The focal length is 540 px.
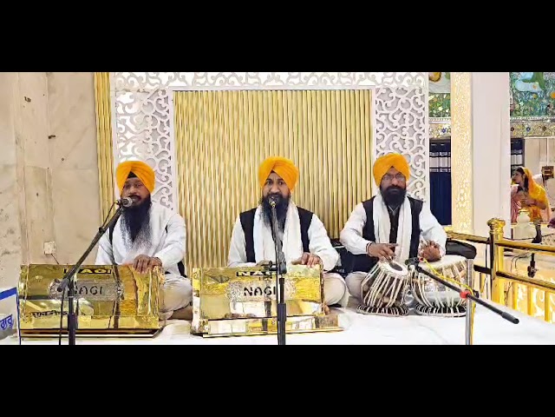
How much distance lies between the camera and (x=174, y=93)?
4379 millimetres

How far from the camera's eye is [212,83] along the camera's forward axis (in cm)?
439

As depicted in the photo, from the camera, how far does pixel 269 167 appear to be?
3836mm

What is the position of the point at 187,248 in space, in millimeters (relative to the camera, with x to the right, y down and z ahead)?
(-752, 338, 4527)

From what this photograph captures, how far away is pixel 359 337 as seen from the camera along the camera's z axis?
3172 mm

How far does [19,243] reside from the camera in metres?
3.81

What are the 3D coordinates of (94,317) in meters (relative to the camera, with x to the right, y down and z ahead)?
(-1.07, 0.64, 3.17)

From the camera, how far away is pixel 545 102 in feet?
21.5

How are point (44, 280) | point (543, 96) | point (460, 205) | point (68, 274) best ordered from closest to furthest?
point (68, 274)
point (44, 280)
point (460, 205)
point (543, 96)

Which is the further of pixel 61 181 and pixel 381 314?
pixel 61 181

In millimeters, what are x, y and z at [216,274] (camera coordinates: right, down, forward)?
(-358, 384, 3166)

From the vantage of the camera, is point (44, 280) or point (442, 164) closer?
point (44, 280)

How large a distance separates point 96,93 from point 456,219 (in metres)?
3.43

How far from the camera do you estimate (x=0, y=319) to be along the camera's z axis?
3184 millimetres

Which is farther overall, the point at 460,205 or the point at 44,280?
the point at 460,205

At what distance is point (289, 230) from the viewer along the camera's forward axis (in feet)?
12.8

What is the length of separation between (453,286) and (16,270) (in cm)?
304

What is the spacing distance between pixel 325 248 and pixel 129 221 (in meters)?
1.40

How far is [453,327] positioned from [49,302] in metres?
2.42

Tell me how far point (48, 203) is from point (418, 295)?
2.94 meters

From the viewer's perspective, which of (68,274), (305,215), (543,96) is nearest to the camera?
(68,274)

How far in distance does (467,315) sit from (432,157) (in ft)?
12.7

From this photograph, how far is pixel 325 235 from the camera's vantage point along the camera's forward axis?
12.8 feet
